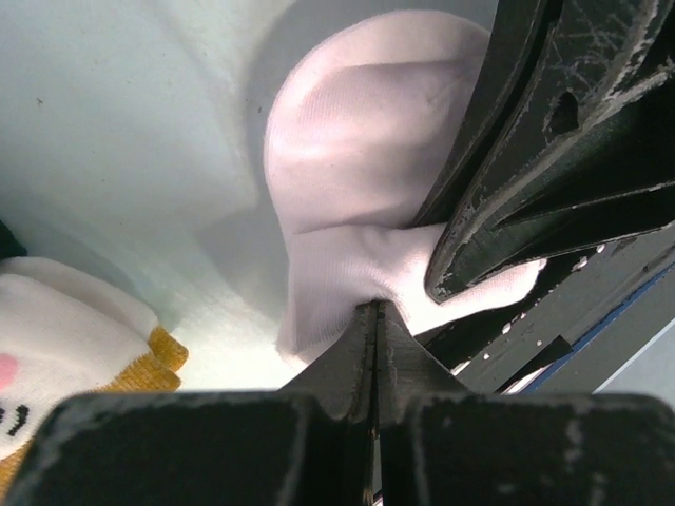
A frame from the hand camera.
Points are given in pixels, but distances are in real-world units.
The direct distance between the spot at pixel [400, 155] and the spot at pixel [225, 227] works out to 58 mm.
Of the spot at pixel [128, 205] and the spot at pixel [367, 357], the camera is farther from the spot at pixel [128, 205].
The distance between the lens and the spot at pixel [225, 227] is 144 mm.
From the lens, the spot at pixel [61, 426] is about 34 mm away.
In this image, the depth of the spot at pixel [400, 155] is roughly 139 mm.
The depth of the spot at pixel [229, 260] is 150 mm.
The spot at pixel [24, 290] lies at roughly 109 mm from the camera.
Between the spot at pixel [61, 426] and the spot at pixel [128, 205], the distance is 106 mm.
